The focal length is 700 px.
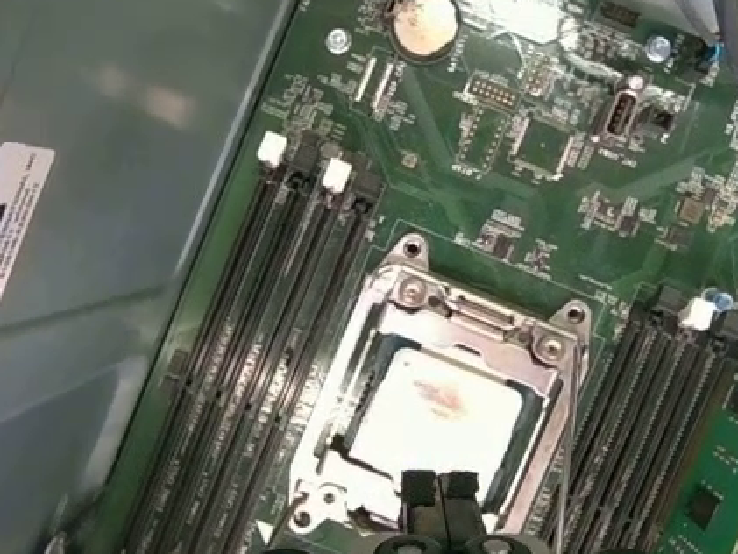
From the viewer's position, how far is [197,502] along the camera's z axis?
22.9cm

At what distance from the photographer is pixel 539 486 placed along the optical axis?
0.732 ft

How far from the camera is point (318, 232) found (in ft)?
0.72

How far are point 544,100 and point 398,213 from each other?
0.06m

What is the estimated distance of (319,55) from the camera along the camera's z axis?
8.57 inches

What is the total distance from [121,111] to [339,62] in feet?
0.31

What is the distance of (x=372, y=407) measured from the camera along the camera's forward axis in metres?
0.22

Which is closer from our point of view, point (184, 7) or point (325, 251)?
point (184, 7)

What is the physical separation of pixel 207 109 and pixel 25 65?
0.284 feet

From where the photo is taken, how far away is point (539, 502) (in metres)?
0.22

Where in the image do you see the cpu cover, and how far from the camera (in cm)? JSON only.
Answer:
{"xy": [477, 314], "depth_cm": 21.5}

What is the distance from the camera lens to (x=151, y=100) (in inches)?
5.95

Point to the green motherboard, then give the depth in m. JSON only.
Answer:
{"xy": [544, 200], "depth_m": 0.217}

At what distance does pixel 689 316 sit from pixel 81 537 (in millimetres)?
201

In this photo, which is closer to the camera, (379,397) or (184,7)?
(184,7)

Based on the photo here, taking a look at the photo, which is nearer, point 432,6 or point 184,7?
point 184,7

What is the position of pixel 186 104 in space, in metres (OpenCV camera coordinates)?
(-0.045, -0.043, 0.171)

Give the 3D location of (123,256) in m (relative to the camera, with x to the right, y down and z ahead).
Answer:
(-0.060, -0.005, 0.172)

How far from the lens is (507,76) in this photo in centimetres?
21.5
